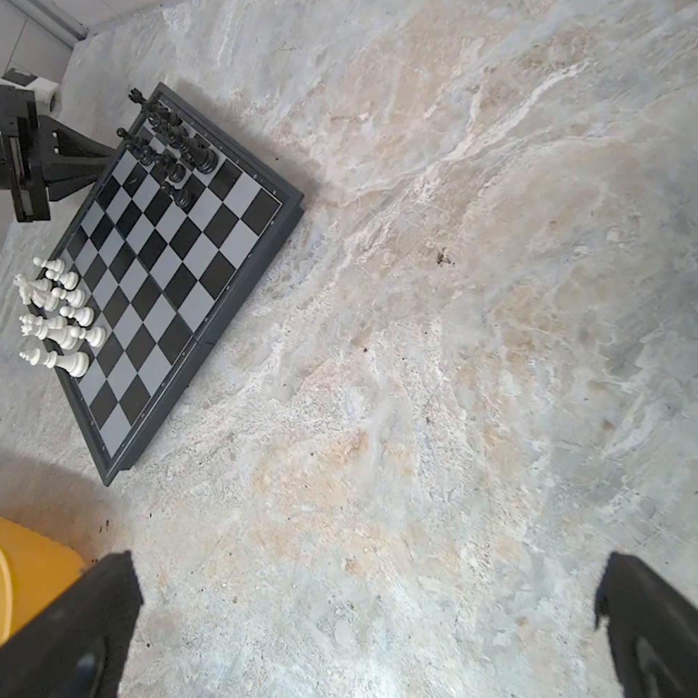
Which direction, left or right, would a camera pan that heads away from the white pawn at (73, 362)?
right

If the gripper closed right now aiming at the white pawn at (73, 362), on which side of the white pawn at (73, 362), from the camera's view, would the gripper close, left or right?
right

